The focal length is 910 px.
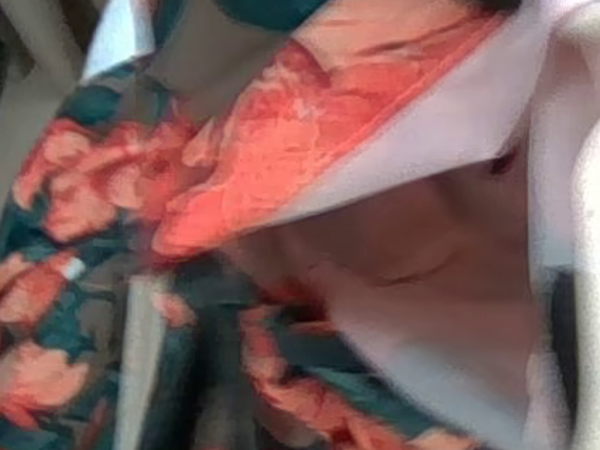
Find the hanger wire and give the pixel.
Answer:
(599, 387)

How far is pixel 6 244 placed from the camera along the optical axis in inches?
22.02

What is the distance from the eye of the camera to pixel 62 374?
1.422 feet

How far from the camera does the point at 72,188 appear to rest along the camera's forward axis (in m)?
0.53

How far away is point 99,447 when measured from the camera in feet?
1.30
